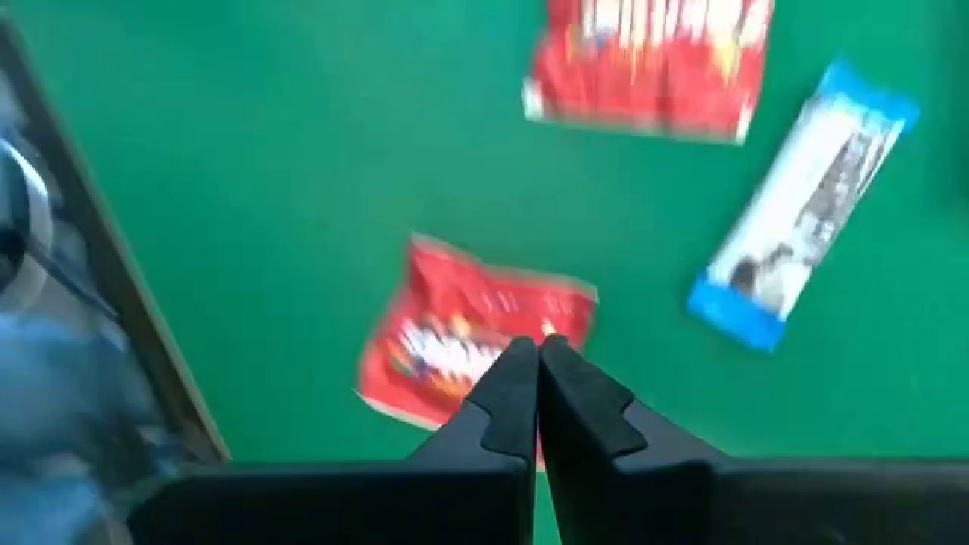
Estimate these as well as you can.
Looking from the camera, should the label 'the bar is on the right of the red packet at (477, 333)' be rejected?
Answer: No
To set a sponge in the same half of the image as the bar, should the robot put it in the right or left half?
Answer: Right
